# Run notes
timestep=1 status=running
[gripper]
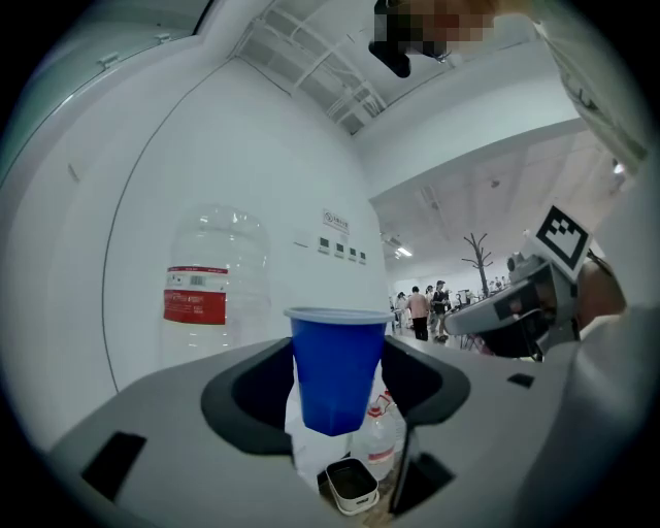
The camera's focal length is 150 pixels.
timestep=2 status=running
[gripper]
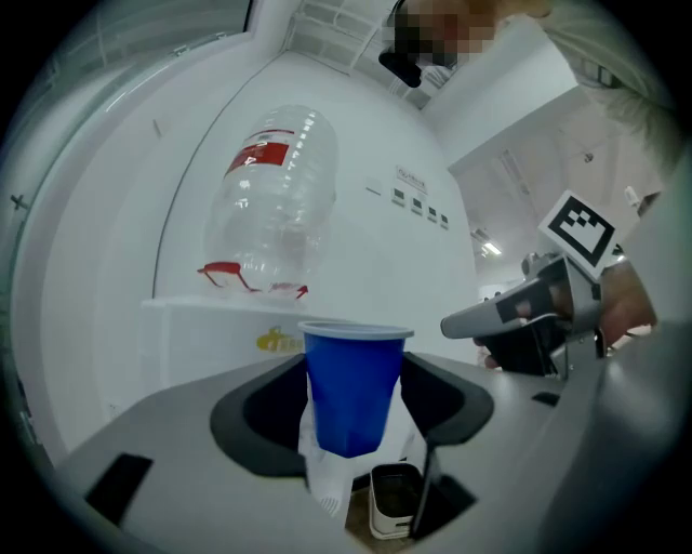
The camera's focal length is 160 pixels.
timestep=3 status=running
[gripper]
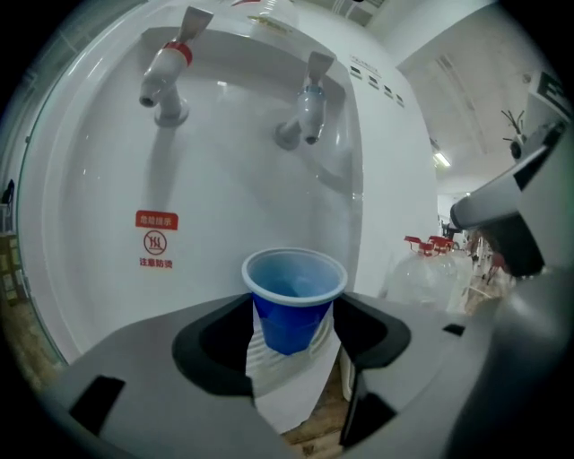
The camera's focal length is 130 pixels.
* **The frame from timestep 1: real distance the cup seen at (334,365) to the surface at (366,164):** 201 cm
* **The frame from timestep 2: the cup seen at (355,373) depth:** 9 cm
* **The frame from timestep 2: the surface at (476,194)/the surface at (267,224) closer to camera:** the surface at (267,224)
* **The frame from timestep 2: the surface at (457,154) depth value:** 107 cm
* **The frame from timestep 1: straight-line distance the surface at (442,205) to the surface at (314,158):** 368 cm
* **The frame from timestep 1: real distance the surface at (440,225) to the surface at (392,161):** 365 cm
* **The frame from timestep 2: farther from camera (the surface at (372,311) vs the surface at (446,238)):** the surface at (446,238)
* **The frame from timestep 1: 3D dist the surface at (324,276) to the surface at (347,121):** 217 cm
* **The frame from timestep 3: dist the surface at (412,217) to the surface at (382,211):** 25 cm
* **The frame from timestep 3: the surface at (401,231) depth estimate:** 54 cm
